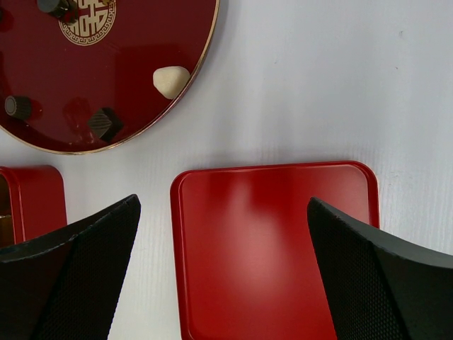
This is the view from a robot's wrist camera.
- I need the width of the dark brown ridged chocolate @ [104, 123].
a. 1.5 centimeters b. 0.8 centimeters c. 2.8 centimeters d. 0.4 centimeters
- c
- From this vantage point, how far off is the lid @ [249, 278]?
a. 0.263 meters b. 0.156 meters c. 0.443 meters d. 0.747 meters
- a
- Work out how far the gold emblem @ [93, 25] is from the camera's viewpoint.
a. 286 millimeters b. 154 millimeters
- a
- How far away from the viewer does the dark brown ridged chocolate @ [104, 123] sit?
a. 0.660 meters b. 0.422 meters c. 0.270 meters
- c
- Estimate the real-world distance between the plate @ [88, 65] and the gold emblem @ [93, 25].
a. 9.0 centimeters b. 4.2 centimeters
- b
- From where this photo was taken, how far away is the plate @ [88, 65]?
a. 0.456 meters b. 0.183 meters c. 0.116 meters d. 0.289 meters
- d
